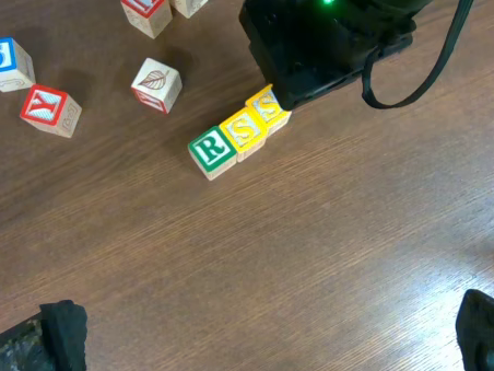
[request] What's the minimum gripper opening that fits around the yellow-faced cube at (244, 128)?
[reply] approximately 3.1 centimetres
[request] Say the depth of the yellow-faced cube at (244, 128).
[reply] approximately 29.6 centimetres
